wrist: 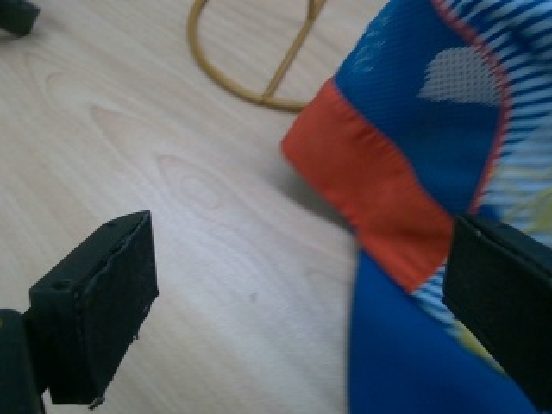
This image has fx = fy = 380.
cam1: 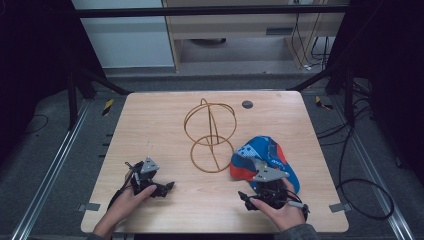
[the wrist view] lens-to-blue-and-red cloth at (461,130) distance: 13 centimetres
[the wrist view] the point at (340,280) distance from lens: 17 centimetres
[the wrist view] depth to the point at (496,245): 8 centimetres
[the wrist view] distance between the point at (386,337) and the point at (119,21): 26 centimetres
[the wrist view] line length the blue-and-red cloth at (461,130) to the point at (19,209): 20 centimetres
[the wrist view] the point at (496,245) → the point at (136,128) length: 19 centimetres
